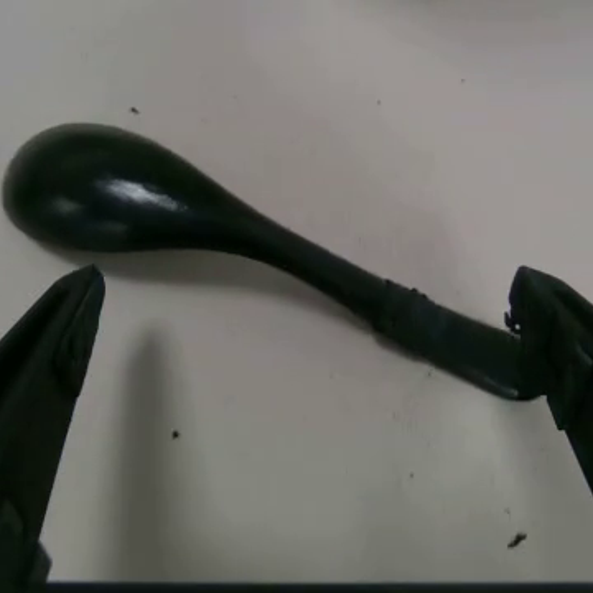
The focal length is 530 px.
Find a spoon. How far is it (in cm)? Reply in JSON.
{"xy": [102, 191], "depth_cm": 12.9}
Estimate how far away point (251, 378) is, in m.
0.138
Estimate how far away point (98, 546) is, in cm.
12.5
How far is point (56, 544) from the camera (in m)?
0.124
